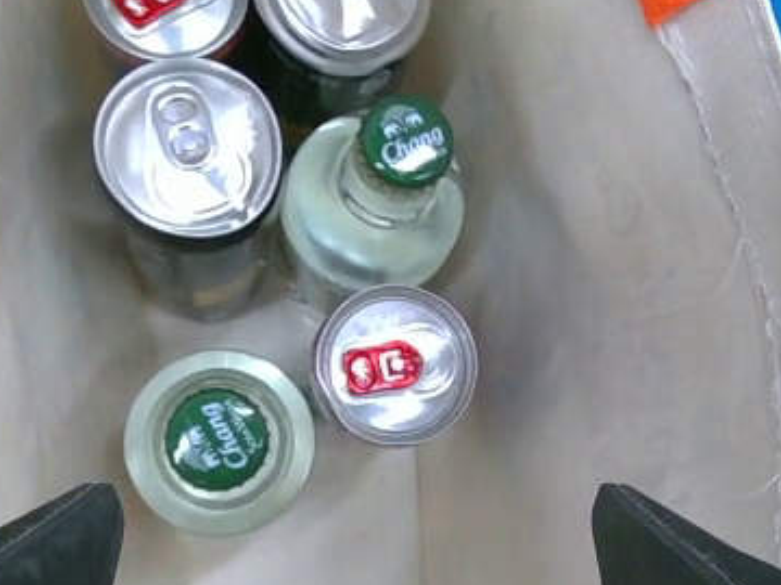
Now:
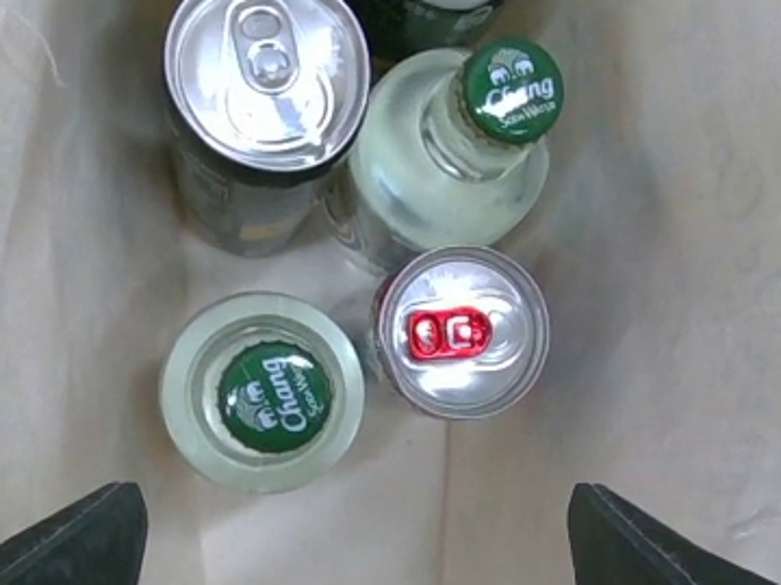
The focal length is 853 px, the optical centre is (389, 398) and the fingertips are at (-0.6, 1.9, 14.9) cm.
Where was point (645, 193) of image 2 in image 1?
[552, 222]
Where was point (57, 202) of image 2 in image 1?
[14, 286]
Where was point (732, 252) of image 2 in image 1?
[626, 265]
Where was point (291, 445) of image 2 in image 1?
[236, 481]
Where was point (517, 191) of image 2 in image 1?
[433, 233]
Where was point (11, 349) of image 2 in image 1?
out of view
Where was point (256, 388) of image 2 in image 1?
[198, 432]
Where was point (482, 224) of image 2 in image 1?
[406, 265]
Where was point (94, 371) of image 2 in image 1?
[64, 438]
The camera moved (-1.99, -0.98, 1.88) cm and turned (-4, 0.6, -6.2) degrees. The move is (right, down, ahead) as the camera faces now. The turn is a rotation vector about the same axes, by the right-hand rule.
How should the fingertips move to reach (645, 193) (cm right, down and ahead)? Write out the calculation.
Match in image 1: (552, 222)
Lens distortion: small
With the camera's turn undone = (552, 222) rotated by (4, -0.6, 6.2) degrees = (567, 178)
Parallax in x = 567 − 645 = -78 px
Pixels from centre = 567 − 389 = 178 px
Depth = (focal length × move right − pixels from centre × move ahead) ÷ parallax = (853 × (-1.99) − 178 × 1.88) ÷ (-78) = (-1697.47 − 334.64) ÷ (-78) = -2032.11 ÷ (-78) = 26.1 cm
Right of the camera = (x − centre x) × depth ÷ focal length = (645 − 389) × 26.1 ÷ 853 = 7.8 cm
Down from the camera = (y − centre y) × depth ÷ focal length = (193 − 398) × 26.1 ÷ 853 = -6.3 cm
Offset = (right, down, depth) − fingertips = (7.8, -6.3, 26.1) − (-0.6, 1.9, 14.9) = (8.4, -8.2, 11.2) cm
Would the fingertips close on that exact spot? no
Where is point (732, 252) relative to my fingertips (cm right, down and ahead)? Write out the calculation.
Match in image 1: (626, 265)
Lens distortion: small
With the camera's turn undone = (626, 265) rotated by (4, -0.6, 6.2) degrees = (636, 230)
Parallax in x = 636 − 732 = -96 px
Pixels from centre = 636 − 389 = 247 px
Depth = (focal length × move right − pixels from centre × move ahead) ÷ parallax = (853 × (-1.99) − 247 × 1.88) ÷ (-96) = (-1697.47 − 464.36) ÷ (-96) = -2161.83 ÷ (-96) = 22.5 cm
Right of the camera = (x − centre x) × depth ÷ focal length = (732 − 389) × 22.5 ÷ 853 = 9.0 cm
Down from the camera = (y − centre y) × depth ÷ focal length = (252 − 398) × 22.5 ÷ 853 = -3.9 cm
Offset = (right, down, depth) − fingertips = (9.0, -3.9, 22.5) − (-0.6, 1.9, 14.9) = (9.6, -5.8, 7.6) cm
Would the fingertips close on that exact spot? no
